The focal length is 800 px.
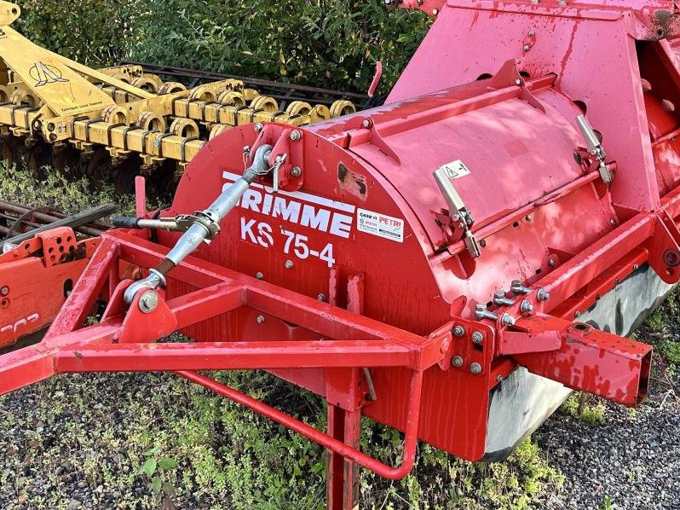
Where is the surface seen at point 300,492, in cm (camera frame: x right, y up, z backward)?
(-15, -93, -318)

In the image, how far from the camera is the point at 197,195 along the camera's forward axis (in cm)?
318

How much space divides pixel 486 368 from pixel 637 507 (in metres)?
1.17

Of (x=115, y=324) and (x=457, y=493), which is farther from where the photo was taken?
(x=457, y=493)

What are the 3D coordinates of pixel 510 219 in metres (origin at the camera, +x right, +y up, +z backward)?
(0.61, 0.13, -2.82)

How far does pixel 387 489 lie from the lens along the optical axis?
315 centimetres

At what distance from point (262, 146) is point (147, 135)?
312cm

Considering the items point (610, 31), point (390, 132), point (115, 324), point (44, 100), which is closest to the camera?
point (115, 324)

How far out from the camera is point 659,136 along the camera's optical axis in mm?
3729

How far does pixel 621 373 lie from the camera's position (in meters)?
2.29

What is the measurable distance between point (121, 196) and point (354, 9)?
244 cm

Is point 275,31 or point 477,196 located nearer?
point 477,196

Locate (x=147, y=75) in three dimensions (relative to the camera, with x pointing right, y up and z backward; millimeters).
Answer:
(-1654, 1554, -6992)

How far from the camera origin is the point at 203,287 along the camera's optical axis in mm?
3026

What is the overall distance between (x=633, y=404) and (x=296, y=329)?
1152 mm

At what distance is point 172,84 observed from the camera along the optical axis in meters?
6.60

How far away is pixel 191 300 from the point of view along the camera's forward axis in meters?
2.61

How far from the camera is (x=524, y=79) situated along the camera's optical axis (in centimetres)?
347

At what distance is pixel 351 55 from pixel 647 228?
418cm

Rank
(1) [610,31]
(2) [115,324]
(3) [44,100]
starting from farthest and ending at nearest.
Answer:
(3) [44,100] → (1) [610,31] → (2) [115,324]

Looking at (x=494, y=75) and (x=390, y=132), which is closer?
(x=390, y=132)

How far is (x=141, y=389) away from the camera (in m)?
3.86

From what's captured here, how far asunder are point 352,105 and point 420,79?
179 cm
